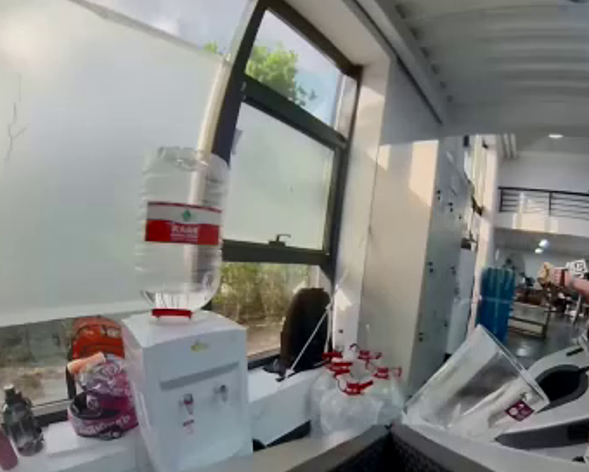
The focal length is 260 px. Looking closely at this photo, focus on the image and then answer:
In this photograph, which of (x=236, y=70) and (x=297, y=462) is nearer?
(x=297, y=462)

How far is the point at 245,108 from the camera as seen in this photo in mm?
1451

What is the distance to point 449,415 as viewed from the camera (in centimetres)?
14.7

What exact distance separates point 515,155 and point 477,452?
716.7 cm

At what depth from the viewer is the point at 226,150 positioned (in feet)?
4.41

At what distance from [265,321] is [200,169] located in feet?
4.03

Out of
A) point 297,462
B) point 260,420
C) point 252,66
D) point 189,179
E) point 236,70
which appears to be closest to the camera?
point 297,462

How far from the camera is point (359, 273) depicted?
1.72 meters

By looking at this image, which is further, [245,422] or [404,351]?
[404,351]

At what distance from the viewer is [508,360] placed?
0.13 meters

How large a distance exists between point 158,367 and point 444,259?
171.2 centimetres

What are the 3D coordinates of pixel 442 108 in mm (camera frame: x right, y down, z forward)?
(1489, -1482, 2485)

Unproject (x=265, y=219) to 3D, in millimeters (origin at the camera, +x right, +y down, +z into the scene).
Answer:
(-165, -95, 1593)

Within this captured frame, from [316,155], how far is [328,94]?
0.58 metres

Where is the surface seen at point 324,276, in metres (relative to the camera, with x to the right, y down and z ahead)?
(0.213, 0.294, 1.902)

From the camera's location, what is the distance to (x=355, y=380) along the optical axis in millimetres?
1086

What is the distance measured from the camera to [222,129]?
1.32 meters

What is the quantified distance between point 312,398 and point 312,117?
5.652 feet

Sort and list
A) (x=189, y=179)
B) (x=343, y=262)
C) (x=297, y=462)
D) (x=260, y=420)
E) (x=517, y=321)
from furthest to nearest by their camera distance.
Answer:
(x=517, y=321) → (x=343, y=262) → (x=260, y=420) → (x=189, y=179) → (x=297, y=462)

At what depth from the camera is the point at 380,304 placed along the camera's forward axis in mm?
1564

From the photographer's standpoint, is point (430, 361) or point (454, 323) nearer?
point (430, 361)

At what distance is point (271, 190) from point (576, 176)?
6589 millimetres

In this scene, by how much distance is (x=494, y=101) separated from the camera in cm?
215.6
